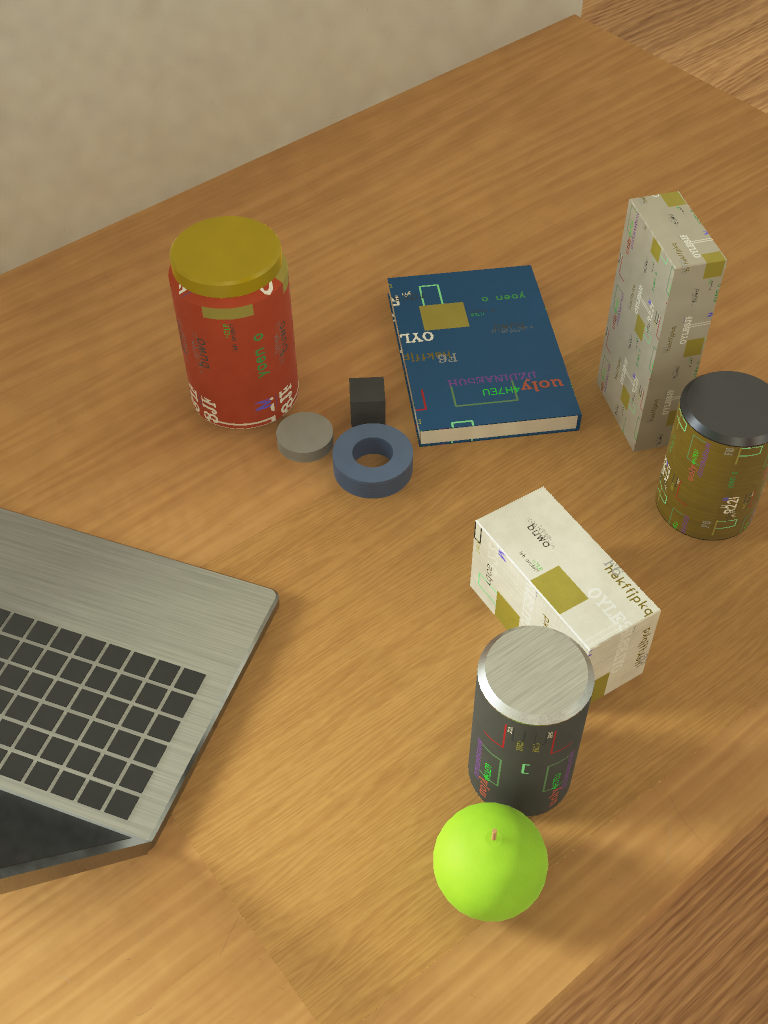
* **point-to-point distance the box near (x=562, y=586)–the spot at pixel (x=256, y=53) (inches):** 25.8
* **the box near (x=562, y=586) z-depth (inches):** 29.5
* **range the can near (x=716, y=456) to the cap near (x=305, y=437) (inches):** 12.5
